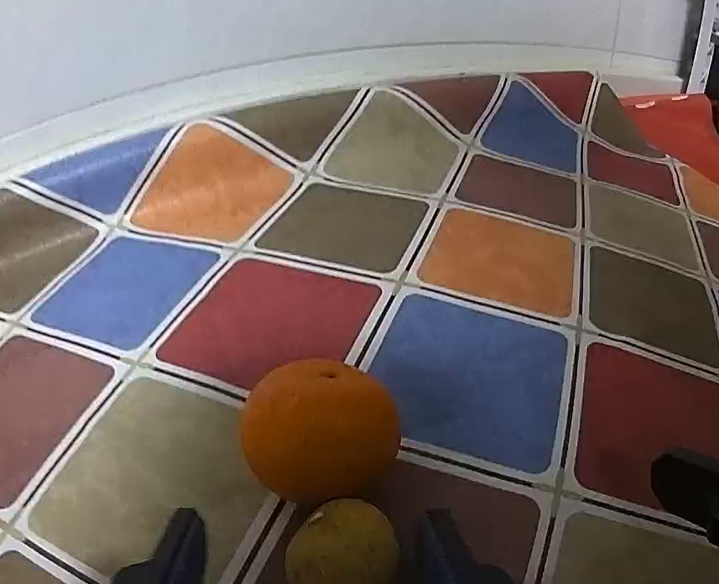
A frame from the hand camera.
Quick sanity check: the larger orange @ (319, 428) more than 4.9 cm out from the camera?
Yes

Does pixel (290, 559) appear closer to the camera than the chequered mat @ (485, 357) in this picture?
Yes

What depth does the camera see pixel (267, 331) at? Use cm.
19.1 cm

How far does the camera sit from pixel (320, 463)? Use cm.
11.9 cm

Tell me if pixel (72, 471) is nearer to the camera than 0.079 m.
No

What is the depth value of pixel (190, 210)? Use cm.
25.8 cm

